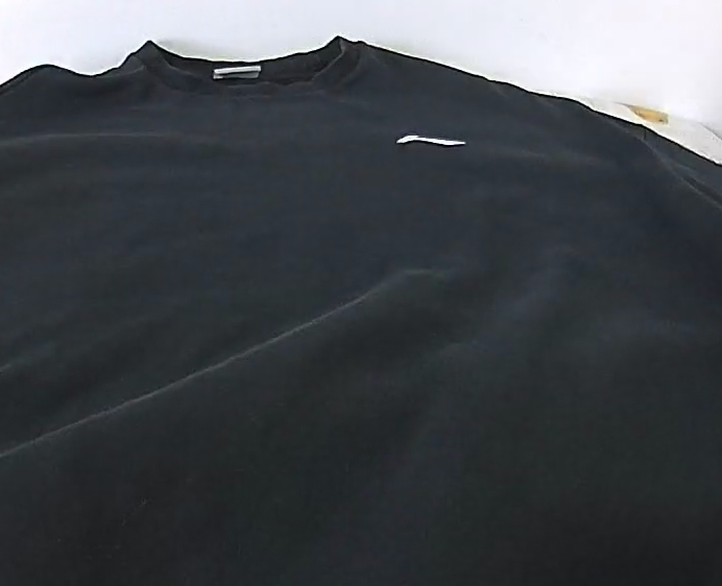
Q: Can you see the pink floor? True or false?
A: false
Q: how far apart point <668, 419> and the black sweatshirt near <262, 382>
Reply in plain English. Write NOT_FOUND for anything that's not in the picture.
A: Going straight from point <668, 419> to the black sweatshirt near <262, 382> covers 15.2 centimeters.
